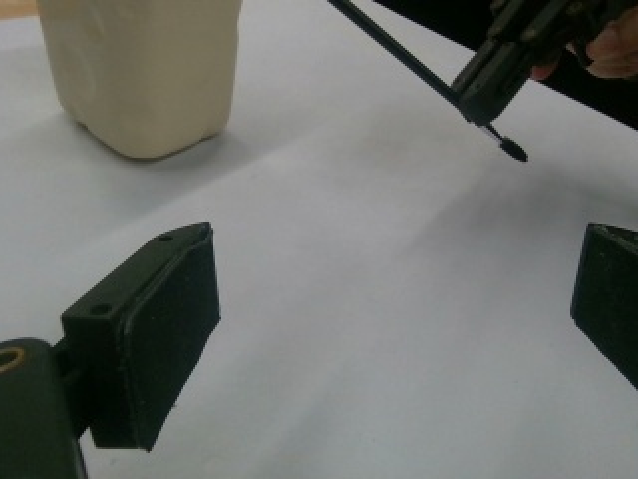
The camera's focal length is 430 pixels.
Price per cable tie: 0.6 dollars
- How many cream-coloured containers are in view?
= There is one cream-coloured container.
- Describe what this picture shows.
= Two dark gripper jaws reach over a pale surface, with part of a cream-coloured container at the upper left and a black device with a thin rod and a small dark tip near a person's fingers at the upper right.
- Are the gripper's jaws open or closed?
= They are open.
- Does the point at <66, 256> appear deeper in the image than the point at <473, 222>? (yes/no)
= no
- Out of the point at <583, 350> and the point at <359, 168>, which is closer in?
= point at <583, 350>
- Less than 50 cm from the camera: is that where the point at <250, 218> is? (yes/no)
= yes
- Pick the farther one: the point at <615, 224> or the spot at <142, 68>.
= point at <615, 224>
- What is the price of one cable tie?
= One cable tie costs 0.6 dollars.
